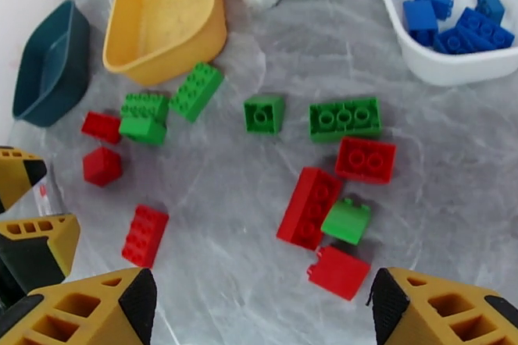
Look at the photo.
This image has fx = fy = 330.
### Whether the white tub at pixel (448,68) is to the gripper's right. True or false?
true

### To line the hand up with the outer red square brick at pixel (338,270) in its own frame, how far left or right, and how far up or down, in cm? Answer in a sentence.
It's 5.6 cm right and 11.6 cm down in the gripper's frame.

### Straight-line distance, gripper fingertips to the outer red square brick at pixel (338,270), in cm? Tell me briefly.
15.8 cm, roughly.

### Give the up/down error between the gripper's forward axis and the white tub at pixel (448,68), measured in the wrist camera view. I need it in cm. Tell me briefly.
About 1.7 cm up.

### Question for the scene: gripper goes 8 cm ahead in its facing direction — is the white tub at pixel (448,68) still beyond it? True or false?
true

